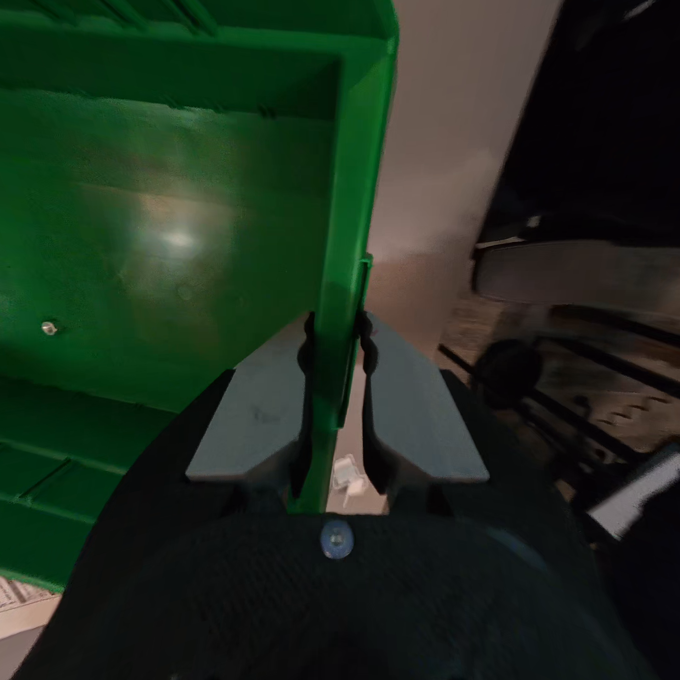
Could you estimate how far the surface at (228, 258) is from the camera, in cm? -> Around 16.1 cm
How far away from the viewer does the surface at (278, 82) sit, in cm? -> Around 10.4 cm
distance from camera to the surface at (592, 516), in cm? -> Around 50.3 cm
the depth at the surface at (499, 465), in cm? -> Around 6.6 cm
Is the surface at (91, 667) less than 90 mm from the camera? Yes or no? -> Yes
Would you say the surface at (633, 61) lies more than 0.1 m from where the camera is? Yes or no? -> Yes
